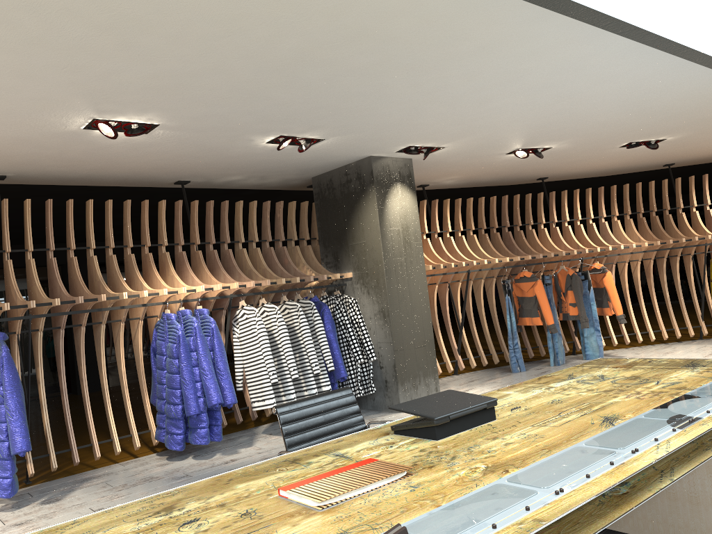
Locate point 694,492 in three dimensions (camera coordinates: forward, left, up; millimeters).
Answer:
(2643, -1450, -1013)

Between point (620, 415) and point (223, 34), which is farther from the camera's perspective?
point (223, 34)

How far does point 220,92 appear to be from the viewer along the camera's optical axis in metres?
4.20

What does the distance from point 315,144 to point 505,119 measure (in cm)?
181

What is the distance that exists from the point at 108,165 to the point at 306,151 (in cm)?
189

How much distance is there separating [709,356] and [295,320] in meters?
5.37

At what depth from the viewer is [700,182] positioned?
14.1 meters

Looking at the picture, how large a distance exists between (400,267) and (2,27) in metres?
4.56

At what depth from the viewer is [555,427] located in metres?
2.25

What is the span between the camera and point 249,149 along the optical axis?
584 centimetres

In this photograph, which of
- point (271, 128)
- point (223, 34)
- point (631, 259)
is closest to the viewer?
point (223, 34)

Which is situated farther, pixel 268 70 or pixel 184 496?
pixel 268 70

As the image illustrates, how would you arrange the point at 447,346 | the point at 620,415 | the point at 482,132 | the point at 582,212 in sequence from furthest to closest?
the point at 582,212
the point at 447,346
the point at 482,132
the point at 620,415

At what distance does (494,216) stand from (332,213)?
3.07m

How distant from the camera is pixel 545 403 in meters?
2.68

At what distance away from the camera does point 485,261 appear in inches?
324

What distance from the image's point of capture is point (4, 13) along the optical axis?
9.27ft

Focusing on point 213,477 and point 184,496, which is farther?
point 213,477

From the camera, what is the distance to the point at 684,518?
2679mm

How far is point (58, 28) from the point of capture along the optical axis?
9.95 ft

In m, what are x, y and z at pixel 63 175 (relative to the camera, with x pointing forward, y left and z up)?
(6.00, 2.85, 0.79)

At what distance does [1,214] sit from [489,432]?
507 cm

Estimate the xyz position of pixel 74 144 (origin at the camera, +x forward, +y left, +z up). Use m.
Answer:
(5.02, 2.30, 0.91)
